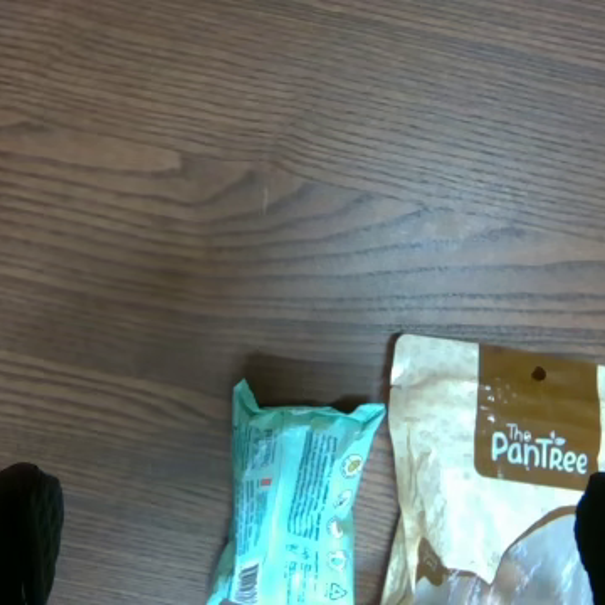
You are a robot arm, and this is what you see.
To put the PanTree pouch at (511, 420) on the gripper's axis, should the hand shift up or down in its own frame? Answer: Shift down.
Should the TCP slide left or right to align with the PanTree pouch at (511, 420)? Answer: Right, I think.
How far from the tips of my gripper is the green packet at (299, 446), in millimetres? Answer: My estimate: 176mm.
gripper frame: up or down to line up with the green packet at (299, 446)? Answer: The gripper should go down.
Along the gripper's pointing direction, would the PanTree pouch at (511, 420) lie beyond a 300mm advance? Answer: no
